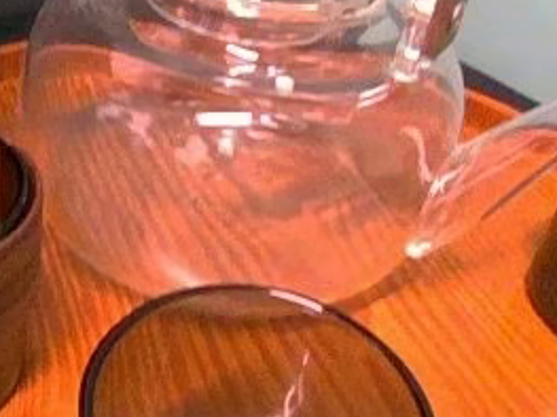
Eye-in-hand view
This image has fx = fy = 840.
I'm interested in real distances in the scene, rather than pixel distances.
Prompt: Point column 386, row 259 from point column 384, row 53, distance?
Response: 5.7 cm

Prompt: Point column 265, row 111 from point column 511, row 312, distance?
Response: 12.3 cm

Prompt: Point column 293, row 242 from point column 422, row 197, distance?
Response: 4.2 cm

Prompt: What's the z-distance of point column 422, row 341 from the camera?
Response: 26.0 cm

